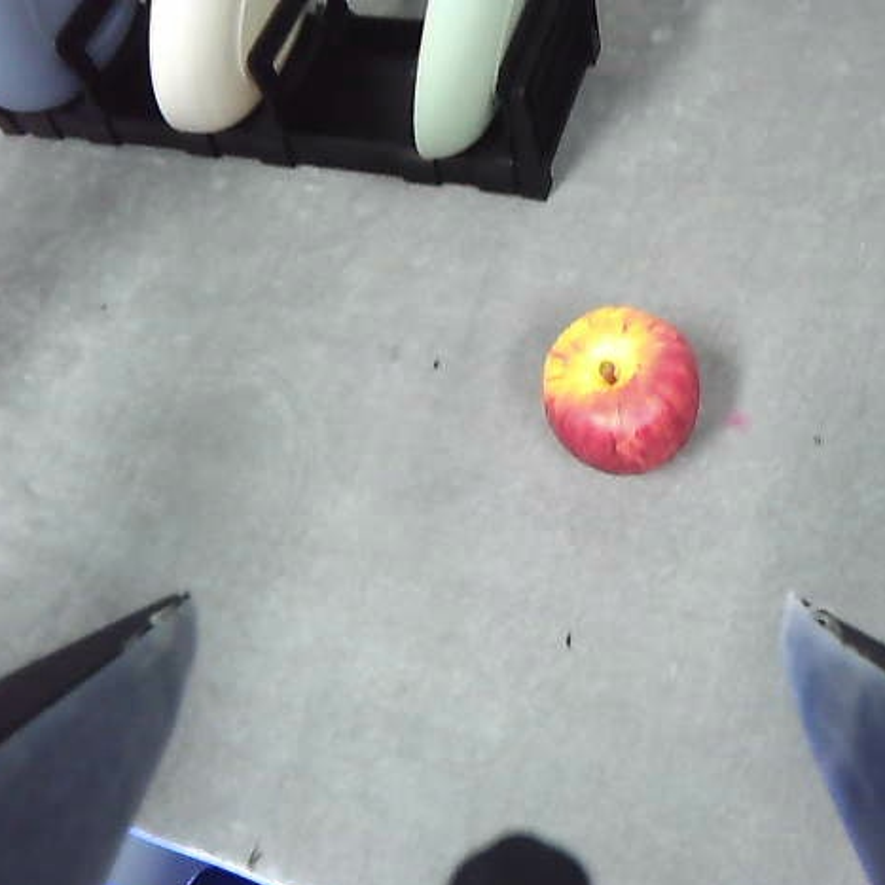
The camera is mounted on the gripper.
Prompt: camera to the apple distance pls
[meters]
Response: 0.362

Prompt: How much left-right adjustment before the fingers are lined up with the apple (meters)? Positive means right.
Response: +0.049

